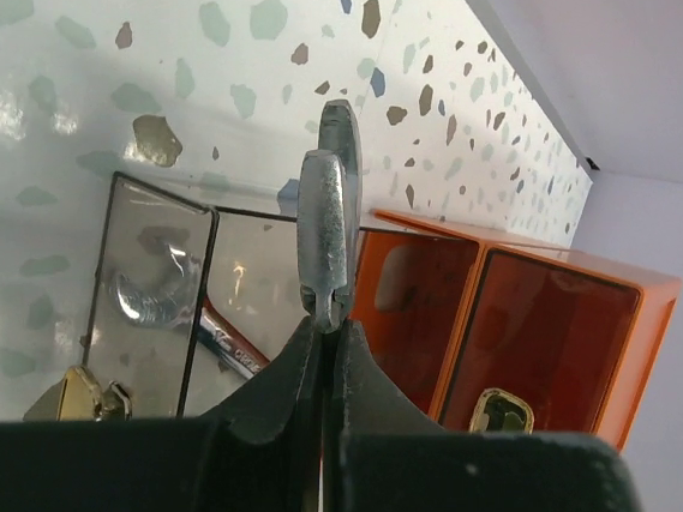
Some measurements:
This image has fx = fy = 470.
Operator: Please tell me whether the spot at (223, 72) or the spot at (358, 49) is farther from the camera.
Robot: The spot at (358, 49)
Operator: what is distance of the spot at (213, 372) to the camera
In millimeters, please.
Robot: Approximately 226 mm
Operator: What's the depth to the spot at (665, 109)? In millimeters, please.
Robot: Approximately 414 mm
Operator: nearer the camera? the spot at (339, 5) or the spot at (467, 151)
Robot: The spot at (339, 5)
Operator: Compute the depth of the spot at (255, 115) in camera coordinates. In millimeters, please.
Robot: Approximately 202 mm
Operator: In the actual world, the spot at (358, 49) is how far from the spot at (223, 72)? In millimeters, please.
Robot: Approximately 82 mm
